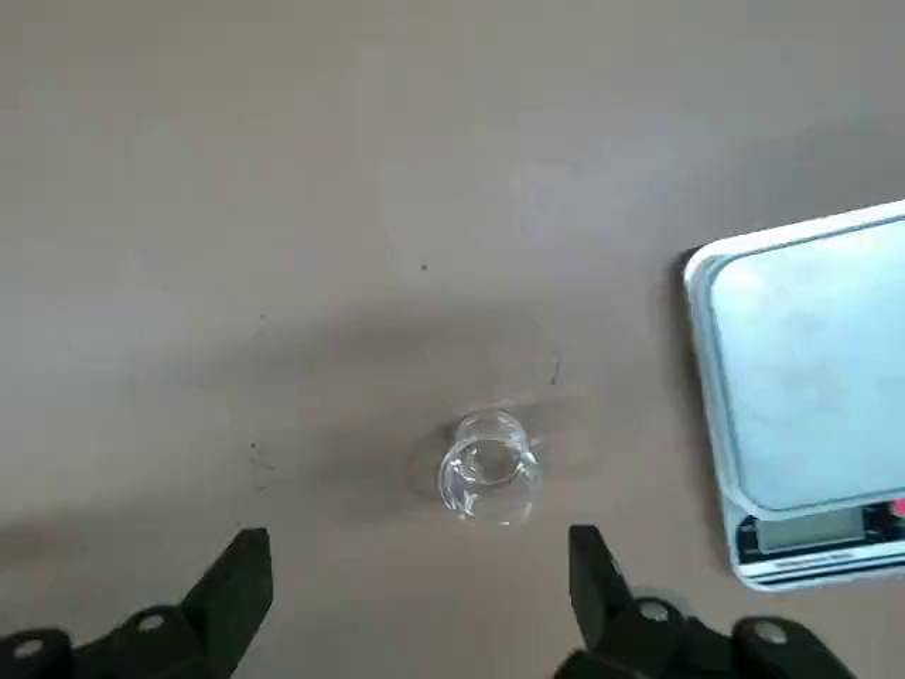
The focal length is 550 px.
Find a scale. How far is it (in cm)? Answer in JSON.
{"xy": [796, 304], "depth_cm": 27.7}
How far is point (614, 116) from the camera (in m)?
0.302
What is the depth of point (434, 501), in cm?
33.9
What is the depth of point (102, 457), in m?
0.349
